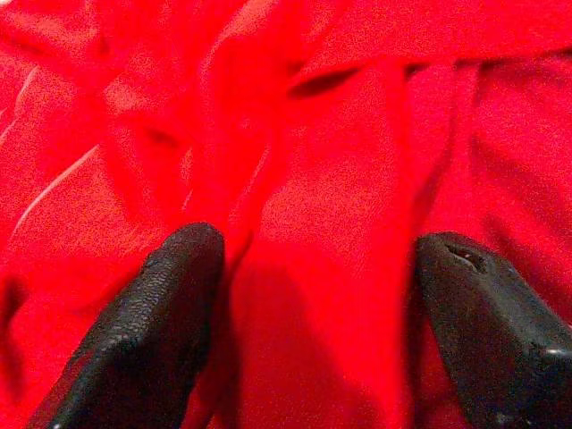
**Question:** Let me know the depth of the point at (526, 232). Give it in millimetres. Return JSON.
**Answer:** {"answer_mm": 93}

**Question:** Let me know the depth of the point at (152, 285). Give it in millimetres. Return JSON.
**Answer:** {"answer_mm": 69}

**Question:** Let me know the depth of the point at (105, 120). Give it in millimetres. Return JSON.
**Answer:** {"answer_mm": 121}

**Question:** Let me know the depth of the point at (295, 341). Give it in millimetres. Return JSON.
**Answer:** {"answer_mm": 89}

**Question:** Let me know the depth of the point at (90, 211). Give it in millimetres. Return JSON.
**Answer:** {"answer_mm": 106}

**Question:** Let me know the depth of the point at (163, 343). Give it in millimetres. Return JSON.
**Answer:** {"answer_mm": 64}

